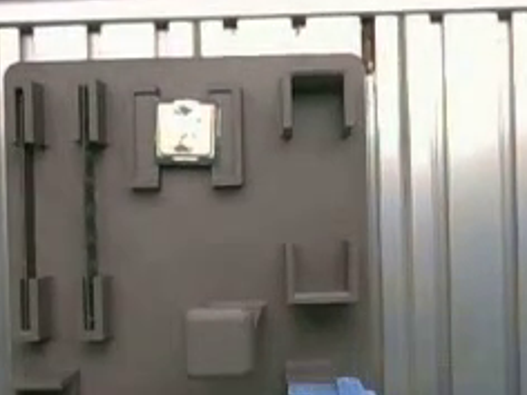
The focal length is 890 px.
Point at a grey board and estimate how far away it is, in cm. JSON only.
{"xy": [188, 271], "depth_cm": 50.7}
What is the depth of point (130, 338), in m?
0.508
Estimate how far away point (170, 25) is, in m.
0.514
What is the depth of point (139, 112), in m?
0.498
